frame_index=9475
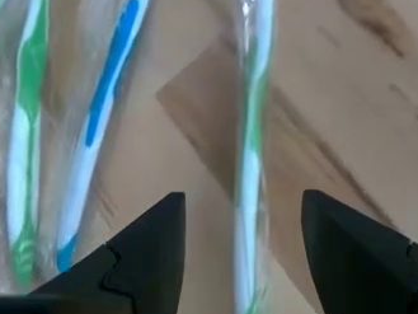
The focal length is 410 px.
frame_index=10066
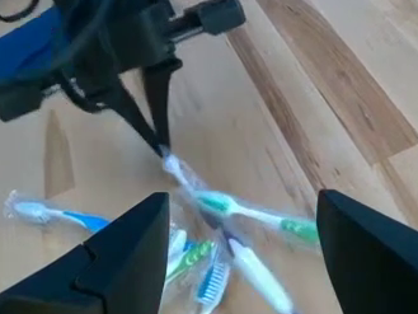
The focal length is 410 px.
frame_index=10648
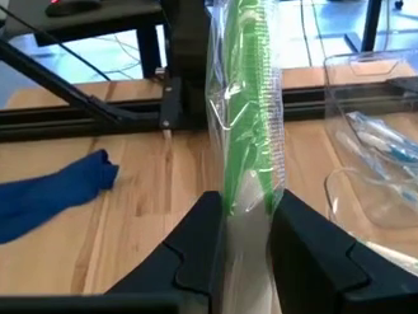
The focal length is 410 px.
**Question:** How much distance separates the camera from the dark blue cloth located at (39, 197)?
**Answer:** 527 millimeters

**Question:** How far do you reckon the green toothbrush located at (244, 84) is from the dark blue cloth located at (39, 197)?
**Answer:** 497 millimeters

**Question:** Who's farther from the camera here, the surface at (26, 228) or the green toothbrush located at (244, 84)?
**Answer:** the surface at (26, 228)

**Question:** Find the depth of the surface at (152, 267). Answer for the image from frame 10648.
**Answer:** 66 millimeters

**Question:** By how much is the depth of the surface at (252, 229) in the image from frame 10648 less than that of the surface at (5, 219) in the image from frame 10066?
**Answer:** 276 millimeters

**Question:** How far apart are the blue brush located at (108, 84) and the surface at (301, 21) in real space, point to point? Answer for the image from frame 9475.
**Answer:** 76 millimeters

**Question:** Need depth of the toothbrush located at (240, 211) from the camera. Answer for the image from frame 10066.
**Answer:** 310 millimeters

